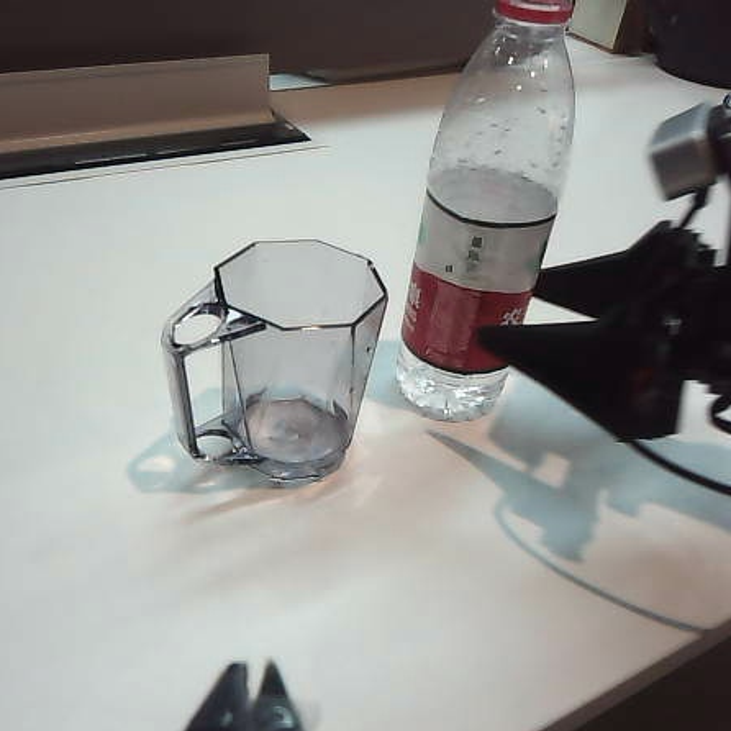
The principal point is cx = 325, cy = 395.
1. What translation, in cm, carries the fingertip point onto the mug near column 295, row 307? Express it along the camera axes: x right, y down, z forward.
(-0.6, -8.3, 28.2)
2. In the camera frame (x right, y down, z forward), what are the coordinates of the bottle if the origin is placed at the point where the gripper's fingertips meet? Use cm.
(9.3, -16.2, 25.4)
